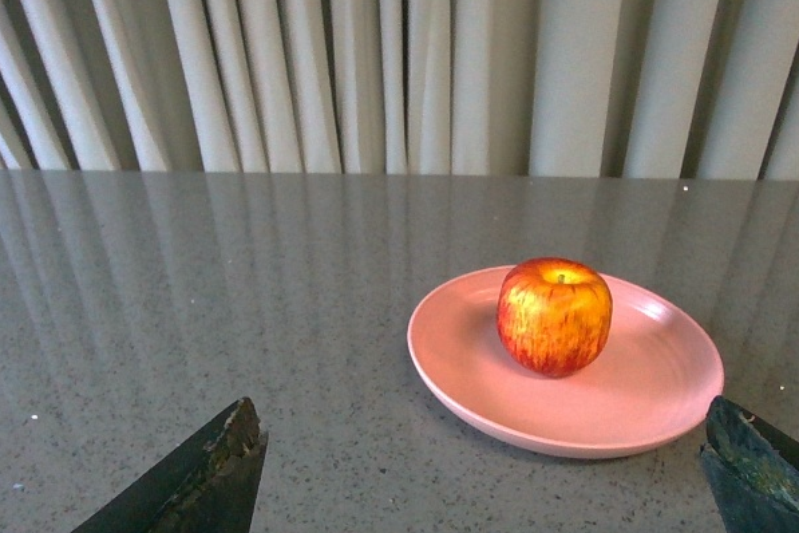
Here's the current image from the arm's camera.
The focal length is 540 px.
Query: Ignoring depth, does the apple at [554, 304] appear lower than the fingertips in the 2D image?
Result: No.
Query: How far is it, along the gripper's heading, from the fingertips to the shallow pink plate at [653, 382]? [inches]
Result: Approx. 7.2 in.
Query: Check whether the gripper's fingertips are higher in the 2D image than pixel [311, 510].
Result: Yes.
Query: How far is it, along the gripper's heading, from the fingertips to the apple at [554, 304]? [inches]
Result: Approx. 7.4 in.
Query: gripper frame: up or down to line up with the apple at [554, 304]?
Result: Go down.
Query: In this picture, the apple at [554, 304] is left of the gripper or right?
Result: Right, I think.
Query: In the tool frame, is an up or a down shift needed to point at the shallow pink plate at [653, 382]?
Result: It's down.
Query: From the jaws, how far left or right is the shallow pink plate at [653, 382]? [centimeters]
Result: Roughly 13.5 cm to the right.
